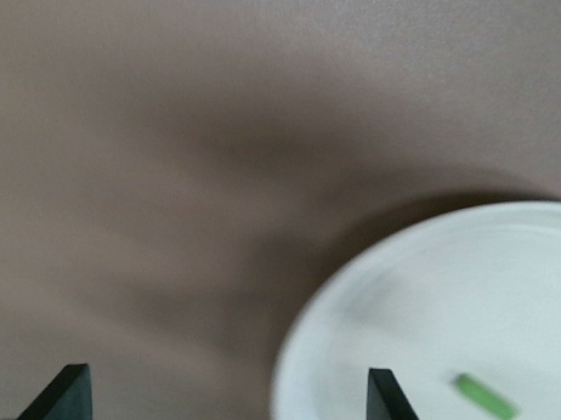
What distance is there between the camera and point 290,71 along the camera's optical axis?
191mm

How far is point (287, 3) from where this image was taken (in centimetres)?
18.2

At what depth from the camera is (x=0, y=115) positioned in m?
0.205

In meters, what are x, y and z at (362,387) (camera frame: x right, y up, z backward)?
(0.040, -0.087, -0.230)

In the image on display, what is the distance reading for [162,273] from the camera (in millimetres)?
226

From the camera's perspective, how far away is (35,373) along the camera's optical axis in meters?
0.252

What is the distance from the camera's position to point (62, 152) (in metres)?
0.209

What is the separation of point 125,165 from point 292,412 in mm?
138

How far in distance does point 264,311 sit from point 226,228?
45mm

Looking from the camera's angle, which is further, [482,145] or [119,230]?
[119,230]

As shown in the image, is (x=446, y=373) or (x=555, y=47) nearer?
(x=555, y=47)

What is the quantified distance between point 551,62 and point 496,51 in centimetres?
2.2

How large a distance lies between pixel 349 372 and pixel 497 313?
0.239 ft

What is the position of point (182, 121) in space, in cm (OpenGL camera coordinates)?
(-4.2, 3.8, -20.1)

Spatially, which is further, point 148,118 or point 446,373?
point 446,373

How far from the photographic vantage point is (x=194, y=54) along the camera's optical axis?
0.191 meters

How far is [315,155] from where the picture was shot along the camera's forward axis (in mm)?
201
